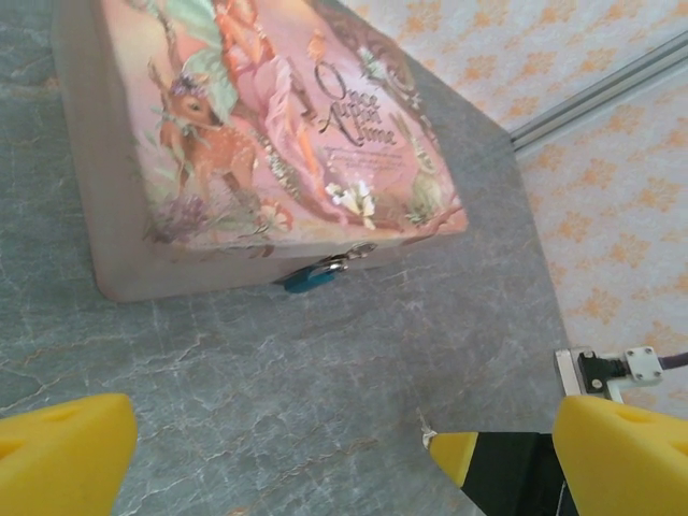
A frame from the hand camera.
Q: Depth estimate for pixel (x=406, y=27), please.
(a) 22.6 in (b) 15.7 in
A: a
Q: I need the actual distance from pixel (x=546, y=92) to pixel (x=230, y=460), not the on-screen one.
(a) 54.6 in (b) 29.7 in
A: b
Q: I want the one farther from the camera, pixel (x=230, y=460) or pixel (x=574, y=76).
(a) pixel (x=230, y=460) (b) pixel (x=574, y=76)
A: b
